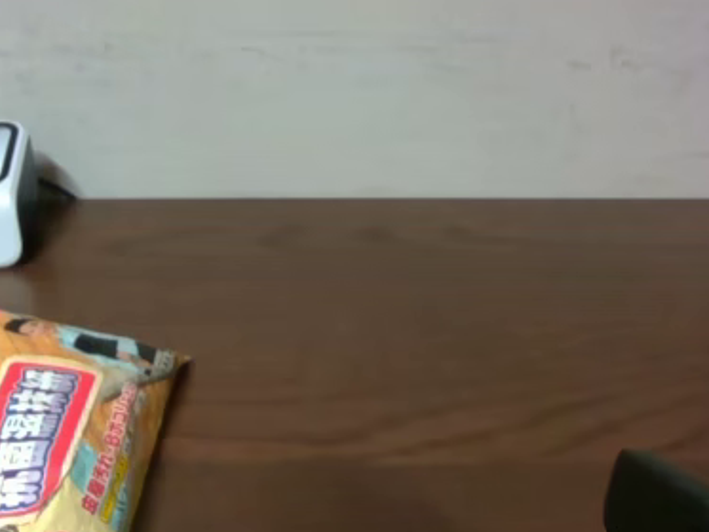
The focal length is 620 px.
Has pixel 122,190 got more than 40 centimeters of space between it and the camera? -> yes
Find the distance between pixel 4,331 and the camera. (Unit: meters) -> 0.299
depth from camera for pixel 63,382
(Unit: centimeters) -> 27.2
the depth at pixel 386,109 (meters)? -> 0.582
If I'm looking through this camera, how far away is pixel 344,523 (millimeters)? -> 277
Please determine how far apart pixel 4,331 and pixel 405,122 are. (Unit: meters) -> 0.405
